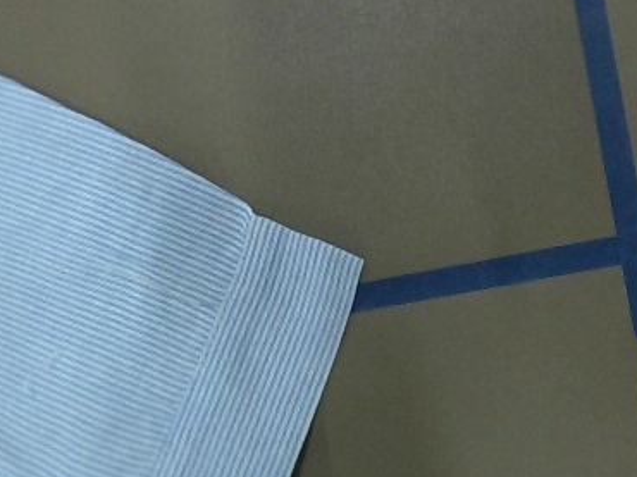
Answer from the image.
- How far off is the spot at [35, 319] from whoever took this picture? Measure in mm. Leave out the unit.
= 300
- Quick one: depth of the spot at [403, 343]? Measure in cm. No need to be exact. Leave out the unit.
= 28
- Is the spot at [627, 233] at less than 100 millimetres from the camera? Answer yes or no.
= no
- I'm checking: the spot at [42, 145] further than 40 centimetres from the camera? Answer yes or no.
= no
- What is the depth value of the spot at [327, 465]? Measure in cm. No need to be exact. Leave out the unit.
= 28
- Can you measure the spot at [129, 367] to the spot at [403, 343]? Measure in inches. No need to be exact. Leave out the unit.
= 4
